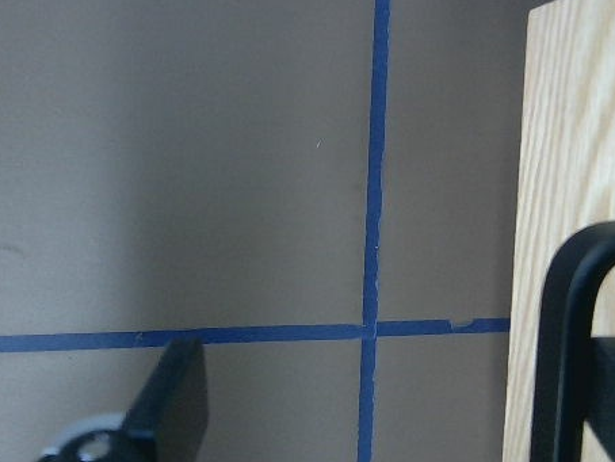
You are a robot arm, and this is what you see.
Please verify whether the lens is less than 10 cm from the point at (174,357). (yes/no)
No
What's farther from the viewpoint: the point at (442,193) or the point at (549,282)? Tell me briefly.
The point at (442,193) sits farther back.
Give the 3D distance separating the point at (442,193) and the point at (465,312). Round it. Tell me briefly.
Approximately 8 cm.
Guess how far the point at (332,217) is from the lens. Round it. Tell me briefly.
It's 39 cm away.
How far apart are the point at (52,114) and the point at (174,357) in real space, point to point? Round it. Tell me briefly.
About 27 cm apart.
